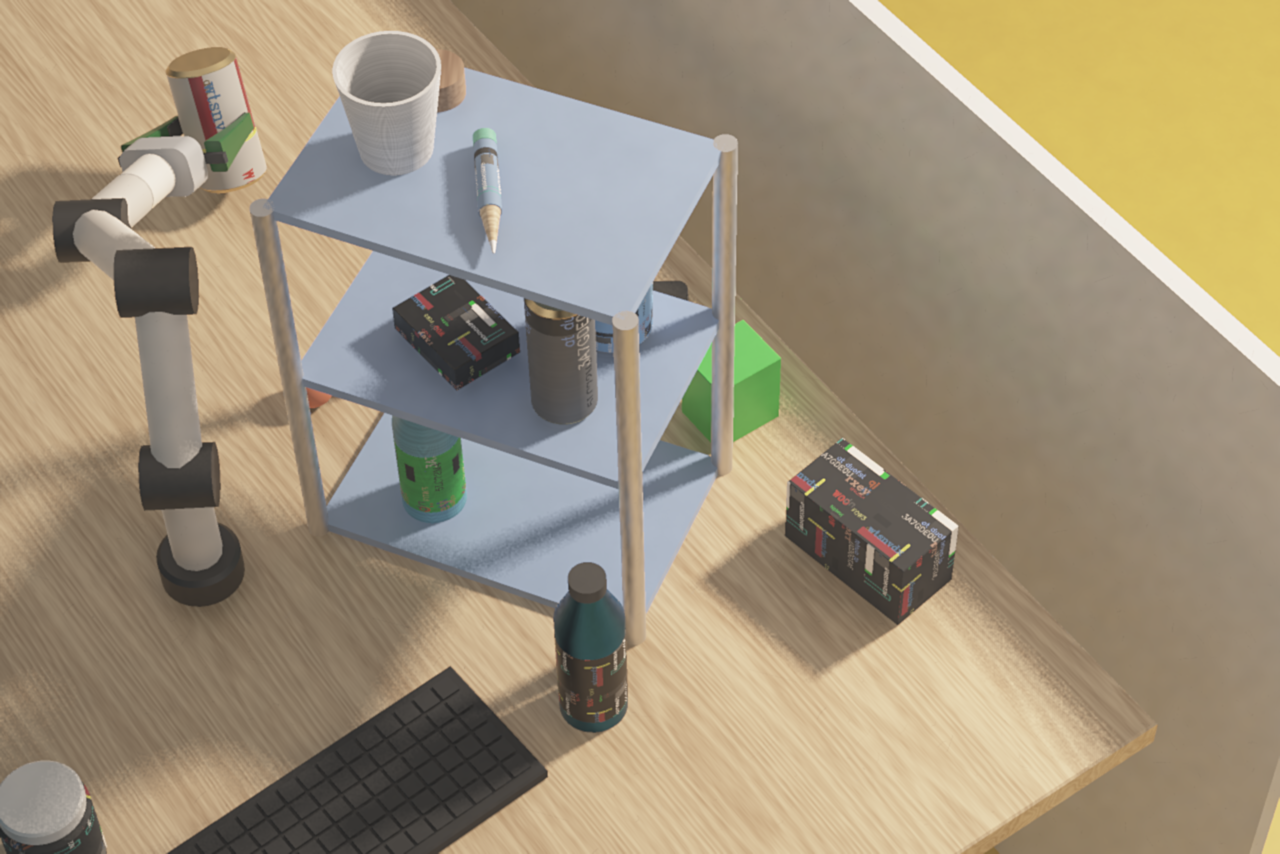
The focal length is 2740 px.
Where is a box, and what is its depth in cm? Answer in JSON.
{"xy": [870, 531], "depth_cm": 223.9}
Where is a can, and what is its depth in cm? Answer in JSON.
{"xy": [561, 363], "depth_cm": 208.8}
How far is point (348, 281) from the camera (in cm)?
252.4
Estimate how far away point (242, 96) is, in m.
2.520
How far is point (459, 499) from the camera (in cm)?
232.9
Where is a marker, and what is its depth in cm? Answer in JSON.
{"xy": [487, 182], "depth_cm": 202.5}
